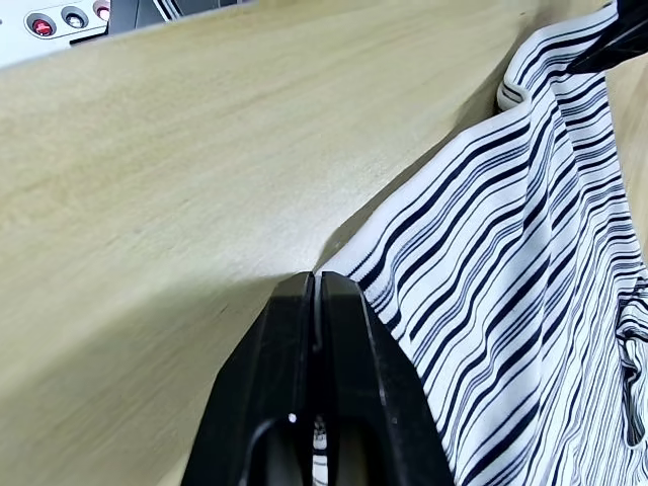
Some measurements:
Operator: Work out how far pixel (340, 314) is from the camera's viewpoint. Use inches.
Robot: Its depth is about 2.9 inches.
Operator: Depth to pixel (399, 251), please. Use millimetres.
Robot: 120 millimetres, roughly.
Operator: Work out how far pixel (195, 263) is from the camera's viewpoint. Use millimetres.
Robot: Roughly 91 millimetres.
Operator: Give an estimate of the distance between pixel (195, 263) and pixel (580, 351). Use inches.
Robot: Approximately 10.2 inches.
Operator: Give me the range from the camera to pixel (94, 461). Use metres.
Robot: That's 0.075 metres.
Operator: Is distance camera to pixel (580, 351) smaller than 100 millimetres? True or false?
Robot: False.
